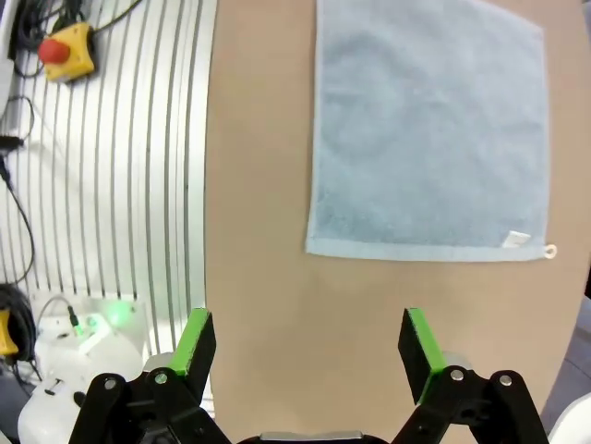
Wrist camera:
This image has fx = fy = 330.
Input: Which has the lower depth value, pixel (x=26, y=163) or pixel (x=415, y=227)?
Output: pixel (x=415, y=227)
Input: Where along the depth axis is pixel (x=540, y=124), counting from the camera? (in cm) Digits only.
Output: 35.4
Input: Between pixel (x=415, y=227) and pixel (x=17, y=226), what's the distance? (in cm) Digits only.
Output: 63.8
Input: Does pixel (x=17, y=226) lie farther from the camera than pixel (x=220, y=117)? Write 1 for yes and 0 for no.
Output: 1
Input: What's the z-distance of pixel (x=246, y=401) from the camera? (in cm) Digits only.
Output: 38.2
